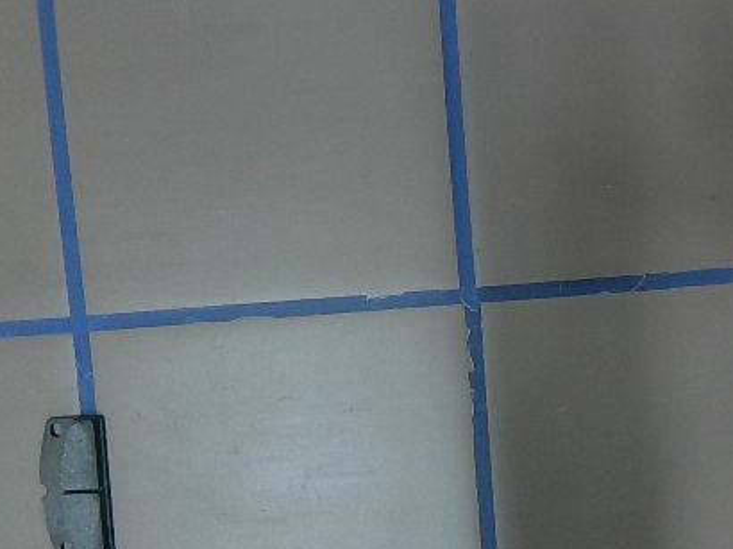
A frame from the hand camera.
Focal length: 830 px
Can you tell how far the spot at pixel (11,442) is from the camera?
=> About 534 millimeters
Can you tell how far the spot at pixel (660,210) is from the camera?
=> About 490 millimeters
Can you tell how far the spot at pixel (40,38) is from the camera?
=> About 524 millimeters
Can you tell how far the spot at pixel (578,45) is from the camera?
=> About 492 millimeters
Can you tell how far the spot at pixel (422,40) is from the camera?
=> About 501 millimeters
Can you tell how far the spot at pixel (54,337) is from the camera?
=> About 529 millimeters
